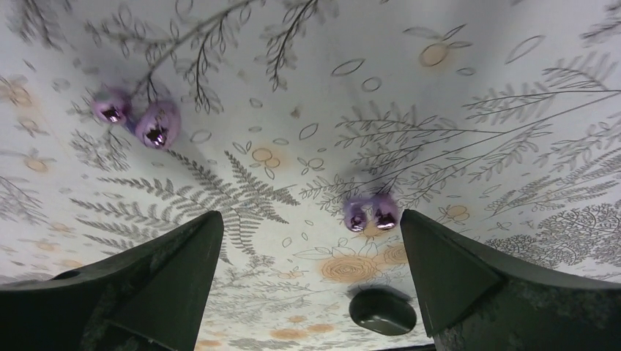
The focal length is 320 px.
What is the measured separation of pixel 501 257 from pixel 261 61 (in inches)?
3.78

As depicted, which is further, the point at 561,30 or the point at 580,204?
the point at 580,204

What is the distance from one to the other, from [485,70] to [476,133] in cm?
3.0

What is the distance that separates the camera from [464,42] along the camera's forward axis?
4.01 inches

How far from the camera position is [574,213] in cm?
17.5

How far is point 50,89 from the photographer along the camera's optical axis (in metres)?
0.12

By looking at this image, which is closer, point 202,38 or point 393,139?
point 202,38

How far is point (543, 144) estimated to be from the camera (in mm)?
135

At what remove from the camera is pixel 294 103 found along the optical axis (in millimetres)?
120

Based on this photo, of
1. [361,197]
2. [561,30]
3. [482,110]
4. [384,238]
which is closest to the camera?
[561,30]

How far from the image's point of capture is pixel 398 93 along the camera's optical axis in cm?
11.7

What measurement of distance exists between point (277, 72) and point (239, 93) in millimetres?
17

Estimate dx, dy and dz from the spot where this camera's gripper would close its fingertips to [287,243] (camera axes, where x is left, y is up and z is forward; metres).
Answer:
(0.015, -0.022, 0.049)

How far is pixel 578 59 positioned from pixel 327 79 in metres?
0.09

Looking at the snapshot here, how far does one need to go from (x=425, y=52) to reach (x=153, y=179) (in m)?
0.13

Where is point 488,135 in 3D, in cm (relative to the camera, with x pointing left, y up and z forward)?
(-7.3, 1.8, 13.2)

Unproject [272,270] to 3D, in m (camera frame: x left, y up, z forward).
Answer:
(0.030, -0.065, 0.227)

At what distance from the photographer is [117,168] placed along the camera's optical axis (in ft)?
0.48

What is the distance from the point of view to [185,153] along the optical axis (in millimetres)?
140

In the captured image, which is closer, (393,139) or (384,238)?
(393,139)

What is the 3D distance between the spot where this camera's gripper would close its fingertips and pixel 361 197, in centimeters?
3.0

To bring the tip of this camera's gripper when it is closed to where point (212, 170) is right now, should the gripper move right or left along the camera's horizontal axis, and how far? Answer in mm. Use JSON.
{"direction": "left", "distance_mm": 46}

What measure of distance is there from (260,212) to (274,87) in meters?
0.08

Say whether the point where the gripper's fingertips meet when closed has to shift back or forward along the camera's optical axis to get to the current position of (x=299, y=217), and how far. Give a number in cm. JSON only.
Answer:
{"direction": "forward", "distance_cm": 2.7}

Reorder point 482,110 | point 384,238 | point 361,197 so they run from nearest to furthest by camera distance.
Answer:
point 482,110, point 361,197, point 384,238

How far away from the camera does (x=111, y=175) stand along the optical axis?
5.95 inches

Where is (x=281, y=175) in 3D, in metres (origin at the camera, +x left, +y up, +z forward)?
(0.015, 0.002, 0.151)
